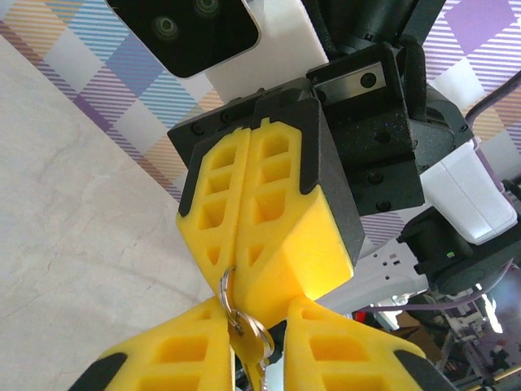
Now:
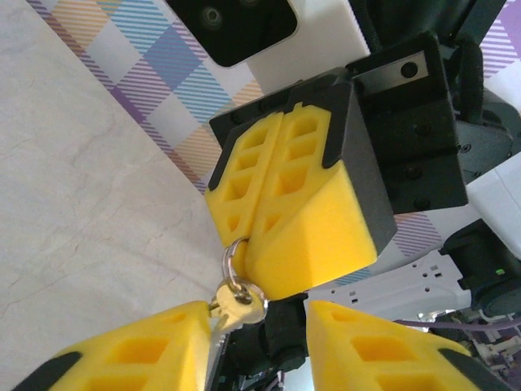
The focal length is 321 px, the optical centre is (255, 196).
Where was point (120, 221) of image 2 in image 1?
[92, 235]
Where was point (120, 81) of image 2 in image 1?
[82, 90]
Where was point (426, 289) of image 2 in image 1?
[387, 277]
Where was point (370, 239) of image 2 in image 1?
moved
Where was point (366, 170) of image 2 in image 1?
moved
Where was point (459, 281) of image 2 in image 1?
[415, 267]
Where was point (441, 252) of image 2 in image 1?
[399, 240]
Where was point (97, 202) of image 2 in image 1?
[67, 217]
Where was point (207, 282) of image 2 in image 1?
[185, 286]
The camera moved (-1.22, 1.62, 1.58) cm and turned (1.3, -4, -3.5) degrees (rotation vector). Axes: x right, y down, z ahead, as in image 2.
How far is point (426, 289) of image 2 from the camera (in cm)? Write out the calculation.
Same point in image 1: (387, 277)
Lens distortion: small
Without the rotation = (387, 277) rotated by (-1.3, 4, 3.5) degrees = (409, 296)
Disparity in x = 409 - 426 = -17 px
Pixels from centre = 409 - 255 = 154 px
Depth = (focal length × move right - pixels from centre × move ahead) / disparity = (321 × (-1.22) - 154 × 1.58) / (-17) = (-391.62 - 243.32) / (-17) = -634.94 / (-17) = 37.3 cm
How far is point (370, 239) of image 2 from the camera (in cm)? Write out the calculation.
Same point in image 1: it moved, so can't triangulate
Depth by eye ≈ 8.9 cm
